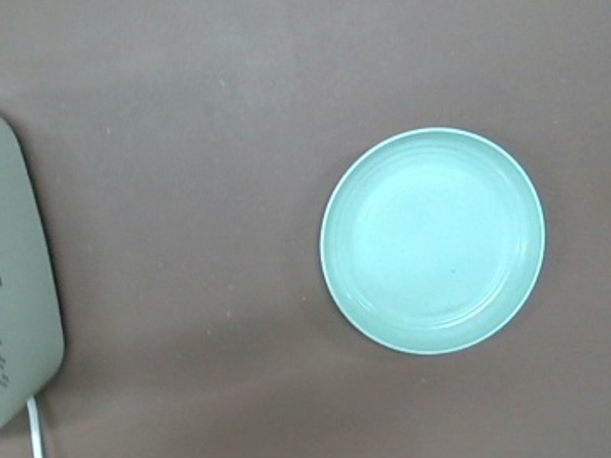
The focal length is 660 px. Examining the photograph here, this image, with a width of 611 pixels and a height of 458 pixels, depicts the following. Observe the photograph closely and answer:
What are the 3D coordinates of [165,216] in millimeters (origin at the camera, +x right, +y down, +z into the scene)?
(-123, -10, 584)

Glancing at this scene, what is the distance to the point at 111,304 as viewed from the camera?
1.931 ft

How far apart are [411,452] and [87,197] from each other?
38.1 cm

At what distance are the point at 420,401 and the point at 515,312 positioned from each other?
0.122 m

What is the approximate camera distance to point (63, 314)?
0.586m

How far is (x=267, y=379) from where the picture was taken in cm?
60.3

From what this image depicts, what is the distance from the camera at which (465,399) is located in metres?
0.614

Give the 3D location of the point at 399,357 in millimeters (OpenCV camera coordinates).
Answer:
(88, 121, 607)

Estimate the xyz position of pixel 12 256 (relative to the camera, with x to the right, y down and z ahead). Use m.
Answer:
(-0.217, 0.022, 0.490)

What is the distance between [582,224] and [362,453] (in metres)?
0.298

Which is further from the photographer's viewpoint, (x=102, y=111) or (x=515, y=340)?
(x=515, y=340)

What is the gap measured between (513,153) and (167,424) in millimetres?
403

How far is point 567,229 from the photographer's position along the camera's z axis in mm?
604

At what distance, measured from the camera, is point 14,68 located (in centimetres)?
56.6

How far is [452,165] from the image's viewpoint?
0.585 meters

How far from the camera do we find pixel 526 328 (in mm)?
611

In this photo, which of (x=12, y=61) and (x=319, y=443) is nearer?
(x=12, y=61)

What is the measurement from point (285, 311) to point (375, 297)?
83mm

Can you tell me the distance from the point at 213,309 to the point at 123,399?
120 millimetres

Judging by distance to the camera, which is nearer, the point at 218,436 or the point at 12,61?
the point at 12,61

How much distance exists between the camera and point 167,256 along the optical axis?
0.587m
